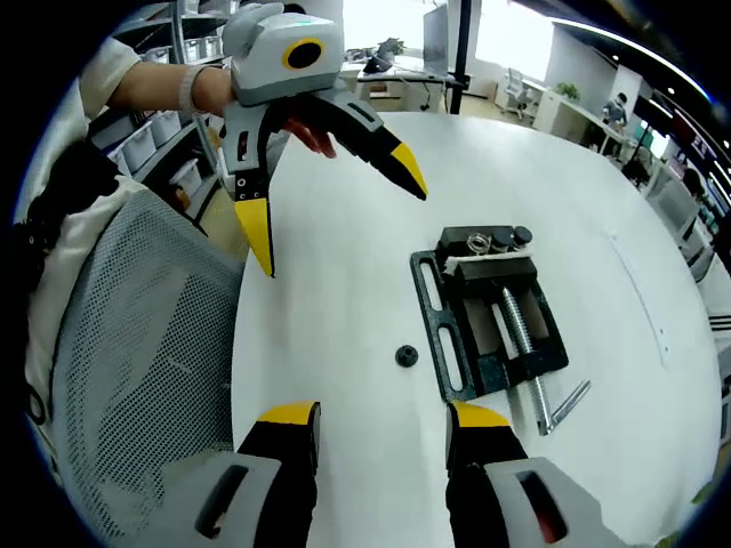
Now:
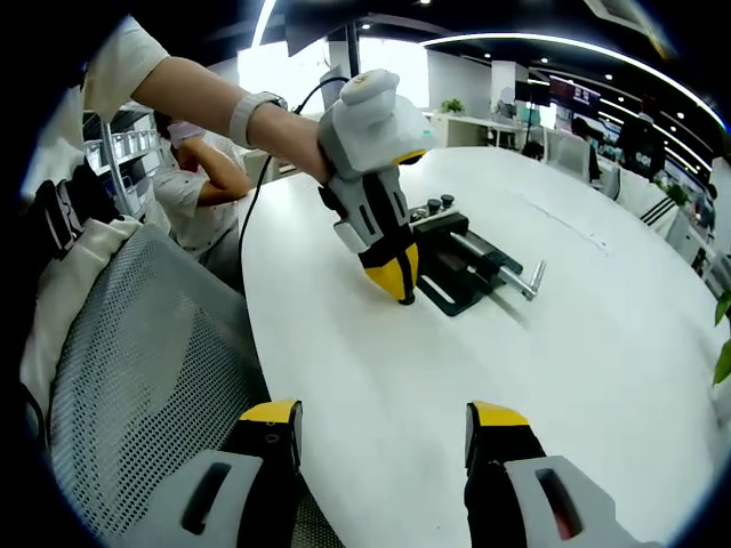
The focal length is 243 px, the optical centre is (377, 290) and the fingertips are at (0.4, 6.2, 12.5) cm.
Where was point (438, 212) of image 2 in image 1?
[502, 252]
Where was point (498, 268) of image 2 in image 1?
[529, 377]
